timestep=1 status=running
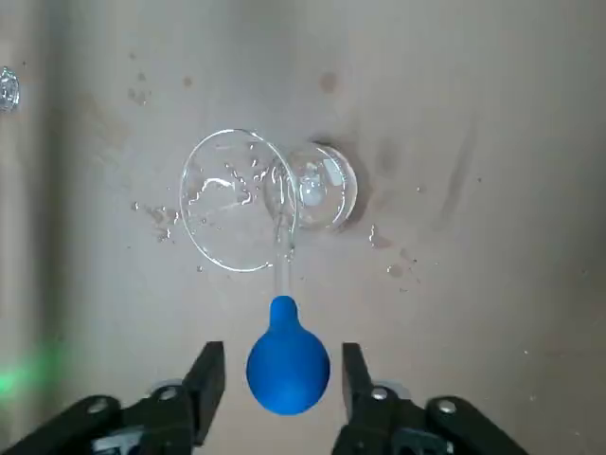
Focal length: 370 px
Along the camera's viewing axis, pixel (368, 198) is 319 mm out.
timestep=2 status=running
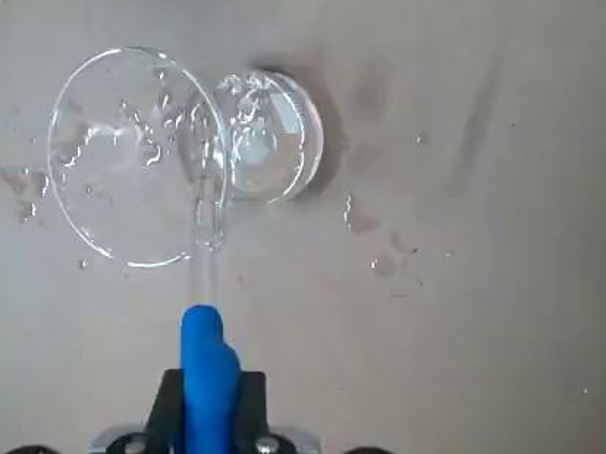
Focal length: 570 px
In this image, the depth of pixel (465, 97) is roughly 293 mm.
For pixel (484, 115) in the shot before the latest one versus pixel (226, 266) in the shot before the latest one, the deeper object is pixel (226, 266) in the shot before the latest one.
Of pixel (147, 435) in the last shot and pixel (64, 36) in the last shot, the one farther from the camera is pixel (64, 36) in the last shot.
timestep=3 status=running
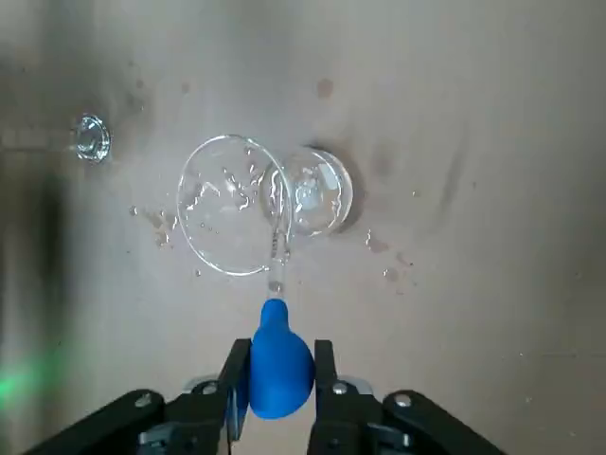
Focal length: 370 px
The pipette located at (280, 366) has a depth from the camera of 133 mm.
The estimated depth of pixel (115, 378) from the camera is 517 mm.
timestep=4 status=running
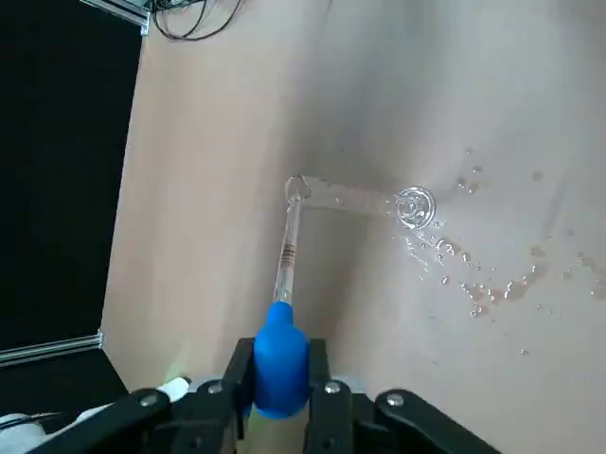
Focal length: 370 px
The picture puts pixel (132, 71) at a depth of 1215 mm.
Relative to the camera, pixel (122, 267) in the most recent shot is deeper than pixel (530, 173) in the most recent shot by 849 mm.
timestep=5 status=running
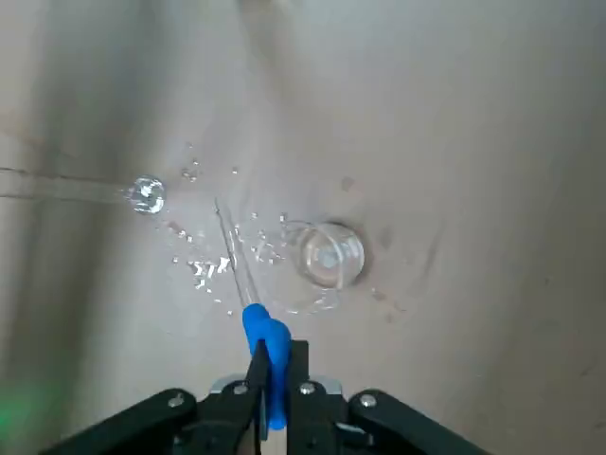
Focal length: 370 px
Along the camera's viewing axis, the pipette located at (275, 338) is 141 mm out.
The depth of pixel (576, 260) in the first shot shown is 260 mm.
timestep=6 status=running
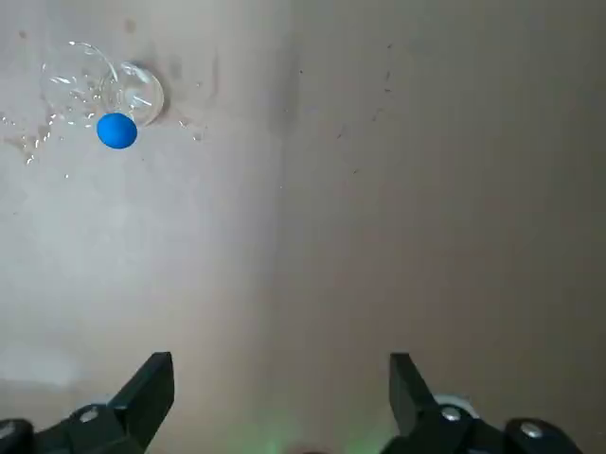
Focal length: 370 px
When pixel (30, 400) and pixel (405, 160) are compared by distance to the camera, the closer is pixel (405, 160).
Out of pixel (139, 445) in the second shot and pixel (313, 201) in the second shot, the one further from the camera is pixel (313, 201) in the second shot.
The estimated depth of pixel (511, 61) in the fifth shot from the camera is 401 mm.
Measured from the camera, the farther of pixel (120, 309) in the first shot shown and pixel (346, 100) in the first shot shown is pixel (120, 309) in the first shot shown.
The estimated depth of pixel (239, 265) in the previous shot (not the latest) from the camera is 515 mm.
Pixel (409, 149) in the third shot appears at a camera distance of 299 mm.
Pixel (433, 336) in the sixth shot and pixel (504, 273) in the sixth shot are 144 mm apart.
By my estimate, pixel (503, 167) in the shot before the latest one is 406 mm from the camera.
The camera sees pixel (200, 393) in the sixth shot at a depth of 636 mm.
